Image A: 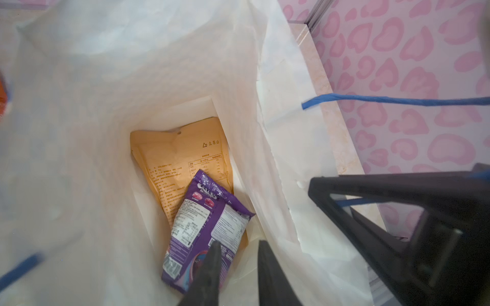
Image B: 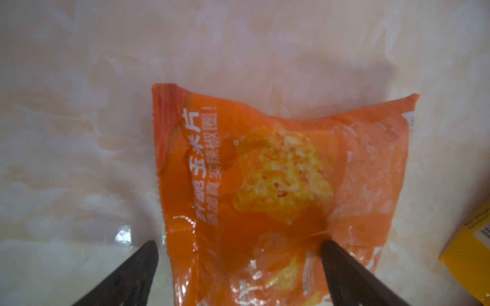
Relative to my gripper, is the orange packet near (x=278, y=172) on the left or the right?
right
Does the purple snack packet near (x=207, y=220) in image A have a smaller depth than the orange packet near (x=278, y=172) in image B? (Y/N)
N
